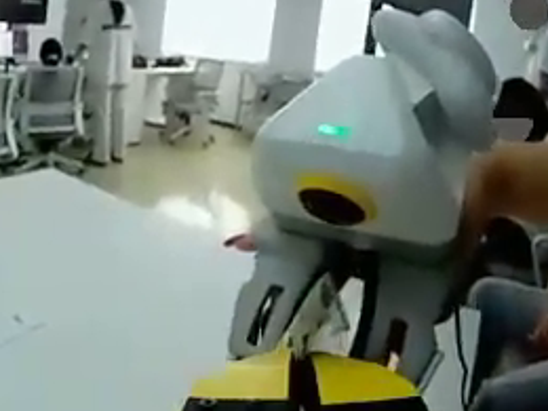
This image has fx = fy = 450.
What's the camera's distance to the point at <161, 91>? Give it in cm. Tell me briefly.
In camera coordinates, the point at <161, 91> has a depth of 491 centimetres.
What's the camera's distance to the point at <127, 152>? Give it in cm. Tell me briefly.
In camera coordinates, the point at <127, 152> has a depth of 424 centimetres.
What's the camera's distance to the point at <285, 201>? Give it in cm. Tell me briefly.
In camera coordinates, the point at <285, 201> has a depth of 16 centimetres.
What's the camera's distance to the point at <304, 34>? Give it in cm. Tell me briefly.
In camera coordinates, the point at <304, 34> has a depth of 489 centimetres.
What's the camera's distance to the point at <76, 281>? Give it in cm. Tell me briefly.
In camera coordinates, the point at <76, 281> has a depth of 72 centimetres.
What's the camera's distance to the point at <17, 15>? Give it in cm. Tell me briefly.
In camera coordinates, the point at <17, 15> has a depth of 303 centimetres.
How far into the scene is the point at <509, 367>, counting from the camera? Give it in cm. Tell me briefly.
Looking through the camera, the point at <509, 367> is about 100 centimetres away.
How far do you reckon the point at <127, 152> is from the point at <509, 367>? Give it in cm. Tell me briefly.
Taking depth into account, the point at <127, 152> and the point at <509, 367> are 395 centimetres apart.
